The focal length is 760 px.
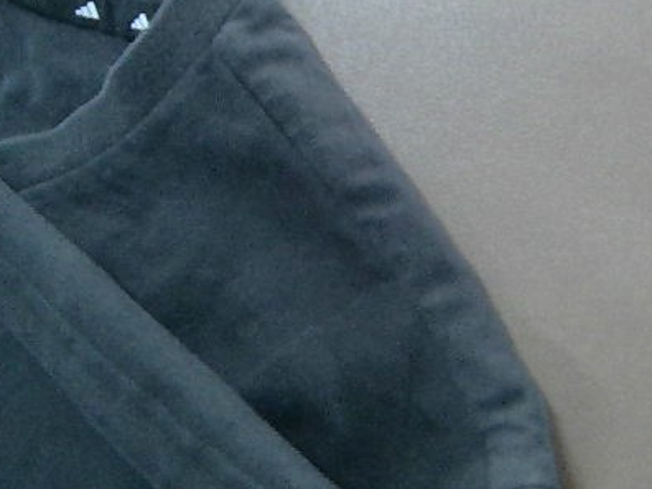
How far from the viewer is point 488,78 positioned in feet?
0.55

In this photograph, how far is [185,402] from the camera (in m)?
0.17

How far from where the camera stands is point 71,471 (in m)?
0.19

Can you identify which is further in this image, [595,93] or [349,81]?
[349,81]

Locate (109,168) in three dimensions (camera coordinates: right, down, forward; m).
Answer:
(-0.054, -0.019, 0.193)

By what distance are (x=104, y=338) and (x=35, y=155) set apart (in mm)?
54

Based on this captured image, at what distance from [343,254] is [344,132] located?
0.03 meters

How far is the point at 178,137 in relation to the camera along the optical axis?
0.608 ft

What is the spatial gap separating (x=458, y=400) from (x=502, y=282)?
27 millimetres

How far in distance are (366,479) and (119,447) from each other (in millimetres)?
59

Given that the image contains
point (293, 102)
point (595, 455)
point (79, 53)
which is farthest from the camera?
point (79, 53)

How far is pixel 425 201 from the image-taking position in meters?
0.17

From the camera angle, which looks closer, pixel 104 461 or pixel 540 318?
pixel 540 318

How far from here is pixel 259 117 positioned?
177 mm

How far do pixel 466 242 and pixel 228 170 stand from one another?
5.9cm

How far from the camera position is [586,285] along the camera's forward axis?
6.11 inches

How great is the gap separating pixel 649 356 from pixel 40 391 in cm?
14.5

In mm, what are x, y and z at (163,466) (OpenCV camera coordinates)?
(-35, 49, 173)

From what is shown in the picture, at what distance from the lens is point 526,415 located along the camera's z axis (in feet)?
0.50

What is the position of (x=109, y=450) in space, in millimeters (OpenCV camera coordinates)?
(-51, 49, 189)

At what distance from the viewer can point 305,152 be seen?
0.17m

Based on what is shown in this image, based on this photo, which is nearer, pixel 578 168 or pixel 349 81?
pixel 578 168

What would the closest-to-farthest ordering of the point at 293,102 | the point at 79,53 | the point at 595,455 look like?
the point at 595,455
the point at 293,102
the point at 79,53
